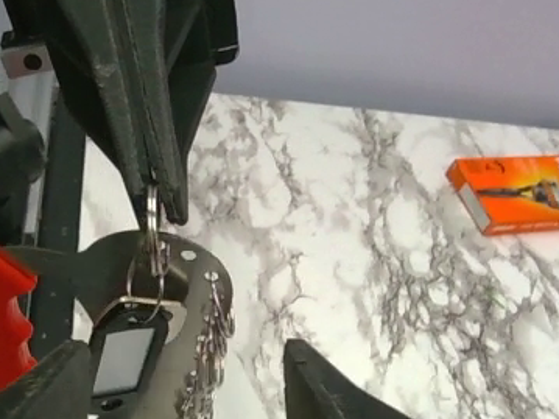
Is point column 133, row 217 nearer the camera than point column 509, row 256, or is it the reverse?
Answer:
Should be point column 133, row 217.
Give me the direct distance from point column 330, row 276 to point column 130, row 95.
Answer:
They're about 19.1 inches apart.
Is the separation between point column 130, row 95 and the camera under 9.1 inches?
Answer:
Yes.
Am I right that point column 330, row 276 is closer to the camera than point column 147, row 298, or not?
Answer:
No.
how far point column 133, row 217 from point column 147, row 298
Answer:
18.3 inches or so.
